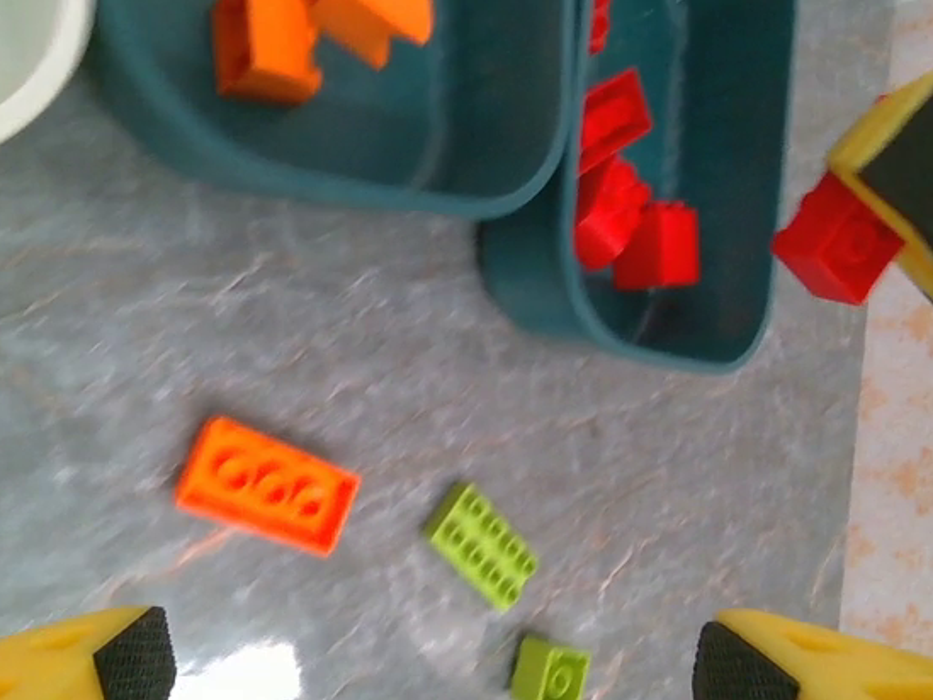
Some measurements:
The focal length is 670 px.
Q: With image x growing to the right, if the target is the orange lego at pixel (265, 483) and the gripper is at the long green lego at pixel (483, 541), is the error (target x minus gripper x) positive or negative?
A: negative
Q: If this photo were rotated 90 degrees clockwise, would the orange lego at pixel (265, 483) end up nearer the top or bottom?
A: top
